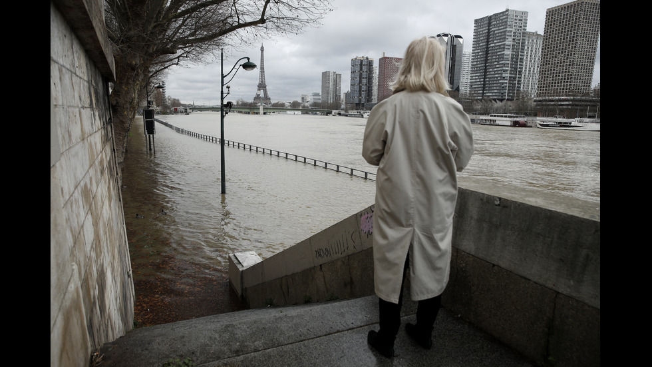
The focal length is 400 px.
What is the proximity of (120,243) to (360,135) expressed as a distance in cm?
6356

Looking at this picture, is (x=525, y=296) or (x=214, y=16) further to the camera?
(x=214, y=16)

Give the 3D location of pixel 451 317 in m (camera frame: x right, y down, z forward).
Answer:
(0.96, 1.02, 3.01)

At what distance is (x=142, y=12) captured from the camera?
405 inches

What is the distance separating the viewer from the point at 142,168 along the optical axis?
25.3m

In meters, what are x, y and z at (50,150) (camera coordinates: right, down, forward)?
(-1.29, -0.15, 1.85)

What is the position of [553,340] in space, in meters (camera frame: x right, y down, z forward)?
(1.34, 0.92, 2.32)

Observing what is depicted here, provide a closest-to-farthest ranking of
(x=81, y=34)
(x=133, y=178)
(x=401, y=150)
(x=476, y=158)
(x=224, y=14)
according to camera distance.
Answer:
(x=401, y=150) → (x=81, y=34) → (x=224, y=14) → (x=133, y=178) → (x=476, y=158)

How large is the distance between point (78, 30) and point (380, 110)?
282cm

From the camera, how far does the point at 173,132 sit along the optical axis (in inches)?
2539

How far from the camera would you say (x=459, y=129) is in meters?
2.34

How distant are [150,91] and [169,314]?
40.0 m

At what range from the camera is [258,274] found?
272 inches

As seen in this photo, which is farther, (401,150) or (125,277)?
(125,277)

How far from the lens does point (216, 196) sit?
19062 millimetres

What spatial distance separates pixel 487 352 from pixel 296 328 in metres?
1.34

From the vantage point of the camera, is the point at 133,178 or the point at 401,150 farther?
the point at 133,178

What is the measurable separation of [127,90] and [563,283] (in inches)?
435

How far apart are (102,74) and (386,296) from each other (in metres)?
5.48

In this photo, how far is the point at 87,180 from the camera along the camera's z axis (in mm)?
3350

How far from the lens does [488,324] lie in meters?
2.76

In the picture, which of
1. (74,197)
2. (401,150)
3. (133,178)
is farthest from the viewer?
(133,178)

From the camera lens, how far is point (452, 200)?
2359 millimetres
